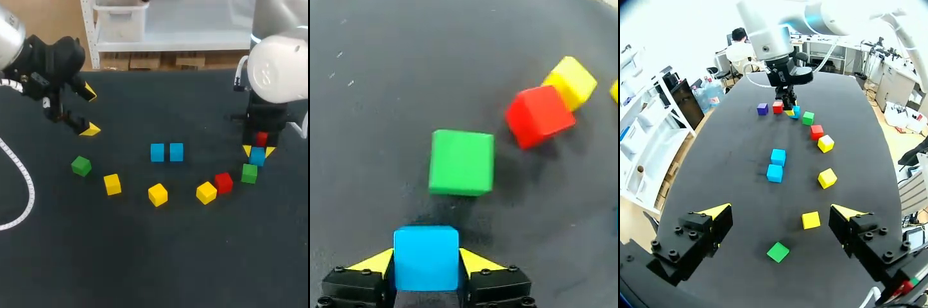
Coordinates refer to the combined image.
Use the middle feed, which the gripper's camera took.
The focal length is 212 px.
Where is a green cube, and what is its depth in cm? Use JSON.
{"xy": [462, 162], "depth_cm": 10.0}
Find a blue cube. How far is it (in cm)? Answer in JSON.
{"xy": [426, 257], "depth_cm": 8.5}
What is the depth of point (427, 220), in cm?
12.4
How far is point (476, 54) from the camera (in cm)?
14.6
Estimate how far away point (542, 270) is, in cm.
11.7
